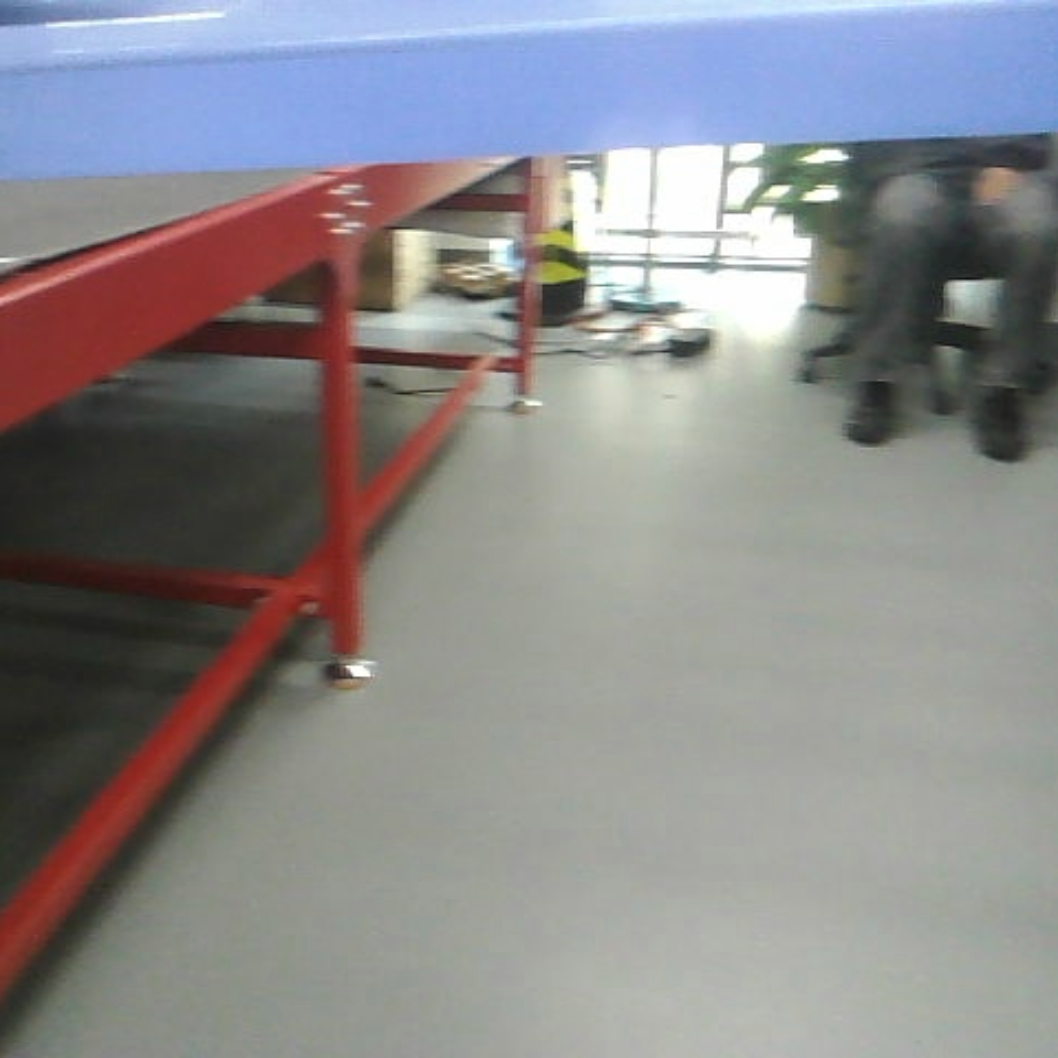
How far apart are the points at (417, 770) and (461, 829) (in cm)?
13.5
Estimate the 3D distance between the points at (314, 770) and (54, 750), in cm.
39.2
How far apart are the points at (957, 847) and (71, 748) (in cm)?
121.7
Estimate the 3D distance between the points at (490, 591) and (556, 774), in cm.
56.1
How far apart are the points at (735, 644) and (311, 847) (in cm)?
82.9
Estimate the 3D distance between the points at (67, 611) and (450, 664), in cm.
76.0
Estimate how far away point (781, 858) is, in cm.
136.1
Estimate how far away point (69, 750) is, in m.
1.595
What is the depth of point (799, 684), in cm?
171.2
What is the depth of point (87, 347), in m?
0.861
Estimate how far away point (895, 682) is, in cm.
169.2
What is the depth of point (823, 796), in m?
1.464
